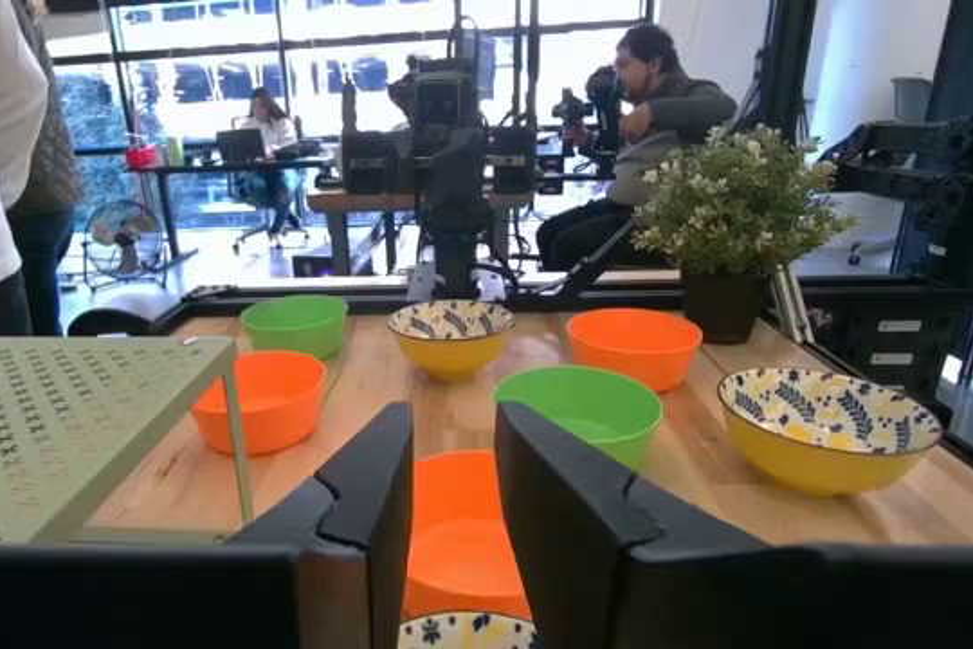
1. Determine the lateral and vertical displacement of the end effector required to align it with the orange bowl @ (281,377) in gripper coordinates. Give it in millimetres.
Left by 124 mm; down by 168 mm
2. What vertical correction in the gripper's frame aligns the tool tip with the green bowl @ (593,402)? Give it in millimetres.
Down by 156 mm
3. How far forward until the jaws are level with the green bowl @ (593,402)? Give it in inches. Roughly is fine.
12 in
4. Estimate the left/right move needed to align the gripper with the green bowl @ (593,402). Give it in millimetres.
Right by 138 mm
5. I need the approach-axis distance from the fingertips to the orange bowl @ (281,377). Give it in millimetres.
392 mm
